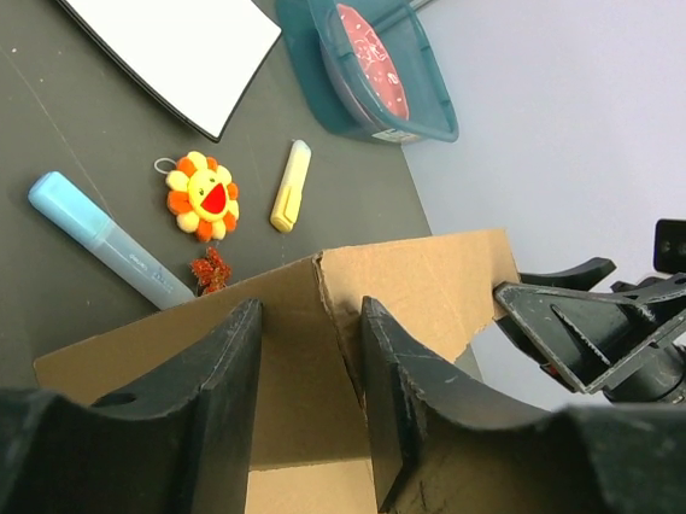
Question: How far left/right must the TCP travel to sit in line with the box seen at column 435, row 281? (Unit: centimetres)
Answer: 6 cm right, roughly.

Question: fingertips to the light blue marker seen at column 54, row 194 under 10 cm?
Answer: Nope

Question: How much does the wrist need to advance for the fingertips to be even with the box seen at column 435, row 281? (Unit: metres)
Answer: 0.05 m forward.

